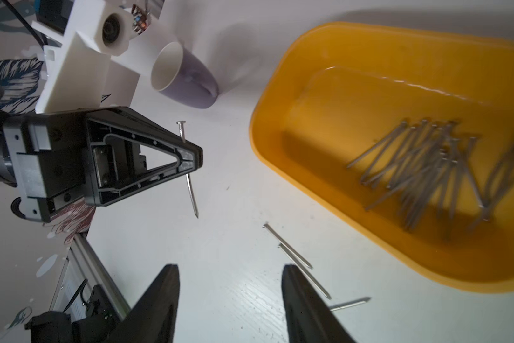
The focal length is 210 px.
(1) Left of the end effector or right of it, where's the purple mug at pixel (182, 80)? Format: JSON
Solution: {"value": "left"}
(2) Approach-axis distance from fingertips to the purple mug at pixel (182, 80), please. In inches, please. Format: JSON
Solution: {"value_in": 11}
